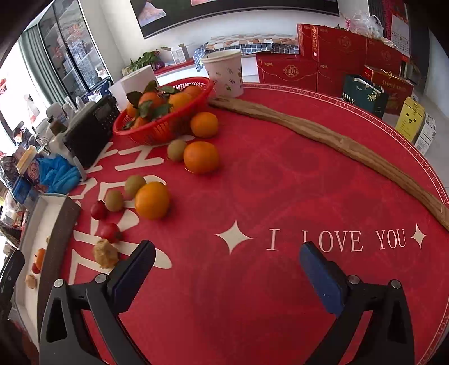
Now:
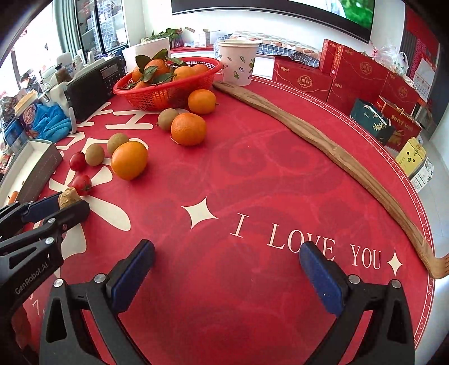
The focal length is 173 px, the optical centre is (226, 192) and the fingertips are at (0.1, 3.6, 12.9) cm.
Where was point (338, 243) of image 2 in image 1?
[363, 233]
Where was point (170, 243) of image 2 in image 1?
[213, 271]
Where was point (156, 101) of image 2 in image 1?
[159, 134]
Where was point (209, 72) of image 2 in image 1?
[203, 94]
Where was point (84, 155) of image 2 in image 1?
[104, 203]
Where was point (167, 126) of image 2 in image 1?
[178, 157]
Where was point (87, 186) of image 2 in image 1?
[116, 234]
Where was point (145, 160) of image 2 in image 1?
[168, 197]
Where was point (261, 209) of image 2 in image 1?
[289, 219]
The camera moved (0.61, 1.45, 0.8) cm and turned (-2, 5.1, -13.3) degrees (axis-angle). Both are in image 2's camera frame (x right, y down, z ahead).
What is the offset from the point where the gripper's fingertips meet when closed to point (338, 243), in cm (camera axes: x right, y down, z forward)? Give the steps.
In image 1: (363, 233)
Lens distortion: too large to triangulate
Depth by eye ≈ 11.3 cm
Right of the camera ≈ 8.9 cm
Down from the camera ≈ 4.1 cm
From the fingertips = (right, down, depth) - fingertips = (8.9, 4.1, 11.3) - (0.1, 3.6, 12.9) = (8.8, 0.5, -1.6) cm
Between the fingers? no
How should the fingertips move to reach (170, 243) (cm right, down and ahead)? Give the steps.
In image 1: (213, 271)
Lens distortion: too large to triangulate
Depth by eye ≈ 11.6 cm
Right of the camera ≈ -4.0 cm
Down from the camera ≈ 3.7 cm
From the fingertips = (right, down, depth) - fingertips = (-4.0, 3.7, 11.6) - (0.1, 3.6, 12.9) = (-4.1, 0.1, -1.3) cm
Between the fingers? maybe
